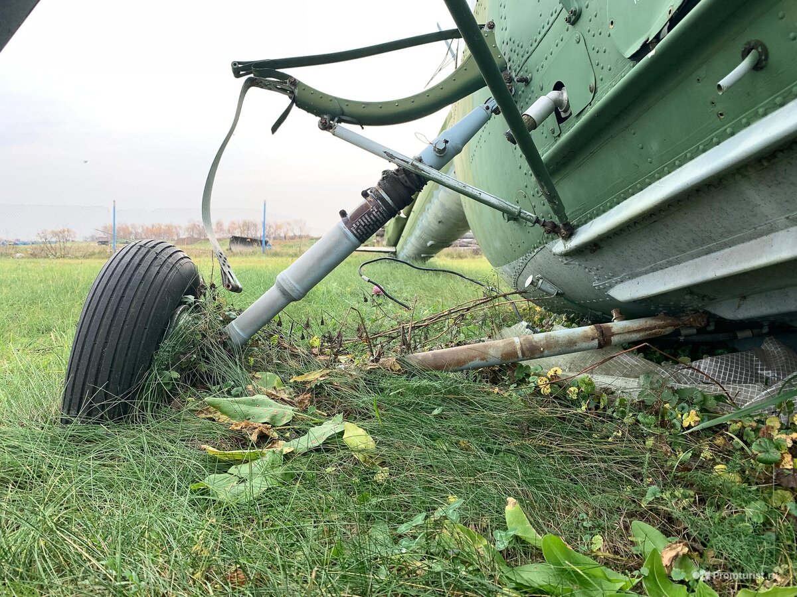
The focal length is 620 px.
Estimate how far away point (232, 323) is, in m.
2.061
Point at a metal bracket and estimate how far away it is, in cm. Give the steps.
Location: (382, 109)
Endpoints: (256, 85), (505, 68)
Size in the image = √((505 - 256)² + (85 - 68)²) = 250 px
True size ≈ 82.0 cm
Depth = focal length × true size / size in the image = 620 × 82.0 / 250 = 203.4 cm
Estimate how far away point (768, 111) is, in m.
1.270
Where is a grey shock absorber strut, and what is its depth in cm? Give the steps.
Location: (355, 226)
Endpoints: (231, 341), (491, 102)
Size in the image = √((491 - 231)² + (341 - 102)²) = 353 px
True size ≈ 110.7 cm
Depth = focal length × true size / size in the image = 620 × 110.7 / 353 = 194.4 cm
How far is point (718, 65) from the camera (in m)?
1.323
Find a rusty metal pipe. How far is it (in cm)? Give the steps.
Location: (550, 343)
Endpoints: (410, 365), (704, 319)
Size in the image = √((704 - 410)² + (365 - 319)²) = 298 px
True size ≈ 93.6 cm
Depth = focal length × true size / size in the image = 620 × 93.6 / 298 = 194.7 cm
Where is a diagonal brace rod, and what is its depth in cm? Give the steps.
Location: (433, 175)
Endpoints: (327, 126), (542, 224)
Size in the image = √((542 - 327)² + (224 - 126)²) = 236 px
True size ≈ 70.5 cm
Depth = focal length × true size / size in the image = 620 × 70.5 / 236 = 185.2 cm
